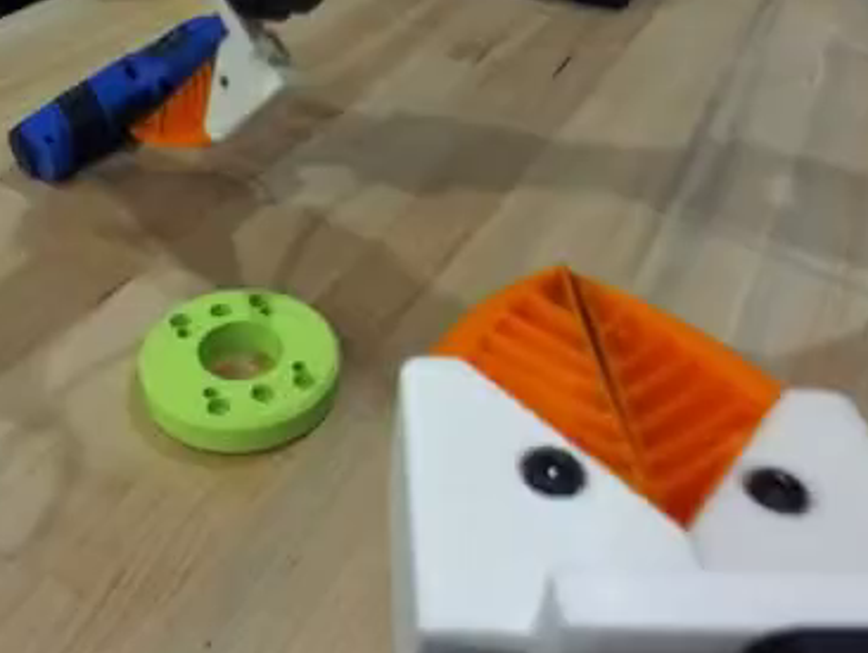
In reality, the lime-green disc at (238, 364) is 85 mm wide.
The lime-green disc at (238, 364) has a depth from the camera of 399 mm.
